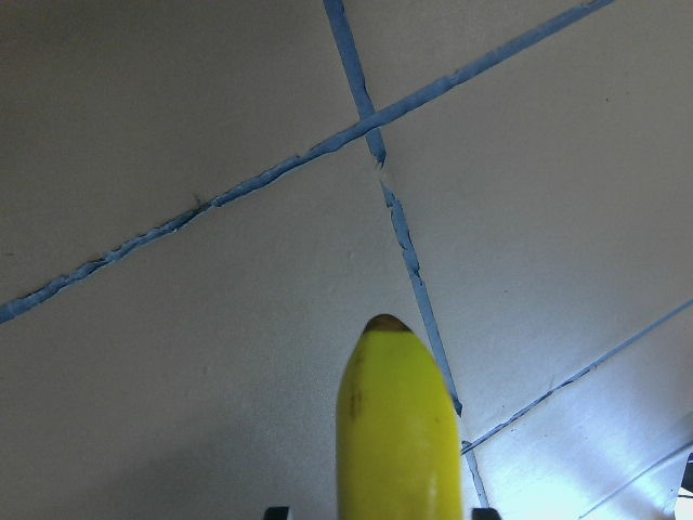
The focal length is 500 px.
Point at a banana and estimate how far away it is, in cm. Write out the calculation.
Pixel: (397, 439)
Opposite edges: (337, 417), (455, 417)
Size in the image = 455 − 337 = 118 px
Actual size ≈ 3.5 cm
Depth = focal length × actual size / size in the image = 500 × 3.5 / 118 = 14.8 cm
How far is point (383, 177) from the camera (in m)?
0.325
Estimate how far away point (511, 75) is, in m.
0.328
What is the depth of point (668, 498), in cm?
99.8
